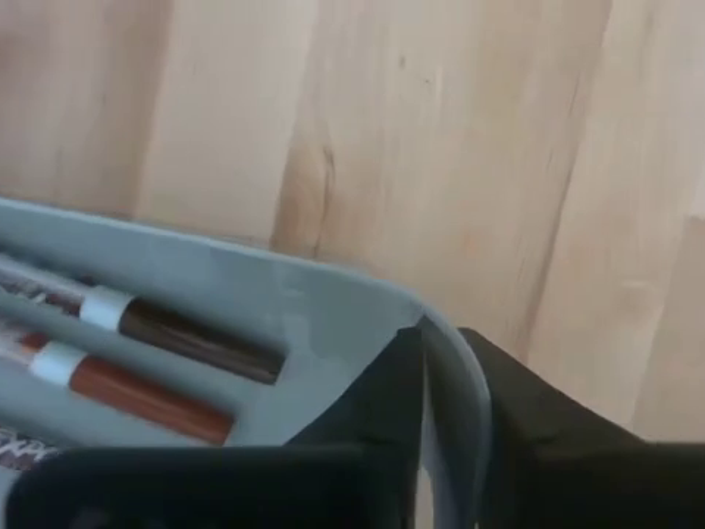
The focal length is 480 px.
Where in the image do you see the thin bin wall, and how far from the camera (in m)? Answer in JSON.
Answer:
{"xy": [295, 300], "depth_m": 0.154}

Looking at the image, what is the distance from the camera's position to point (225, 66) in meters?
0.151

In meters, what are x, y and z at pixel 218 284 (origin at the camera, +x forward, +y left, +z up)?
(0.153, 0.041, -0.006)

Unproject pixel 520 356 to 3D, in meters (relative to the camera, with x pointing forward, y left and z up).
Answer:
(0.163, -0.059, -0.032)

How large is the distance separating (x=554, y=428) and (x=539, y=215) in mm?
111

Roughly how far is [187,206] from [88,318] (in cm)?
4.4

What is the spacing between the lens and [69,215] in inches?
5.94

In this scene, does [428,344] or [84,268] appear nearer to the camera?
[428,344]

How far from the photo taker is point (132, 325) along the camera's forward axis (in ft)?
0.485

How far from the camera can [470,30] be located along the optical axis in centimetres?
15.1

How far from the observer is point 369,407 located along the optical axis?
6.7 cm

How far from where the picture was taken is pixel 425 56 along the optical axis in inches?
5.98

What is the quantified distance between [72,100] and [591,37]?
16.6 cm

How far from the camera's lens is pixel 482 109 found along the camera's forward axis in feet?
0.506

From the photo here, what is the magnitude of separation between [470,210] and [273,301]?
71 mm

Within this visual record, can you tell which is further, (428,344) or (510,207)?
(510,207)

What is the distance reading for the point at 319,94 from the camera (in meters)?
0.152
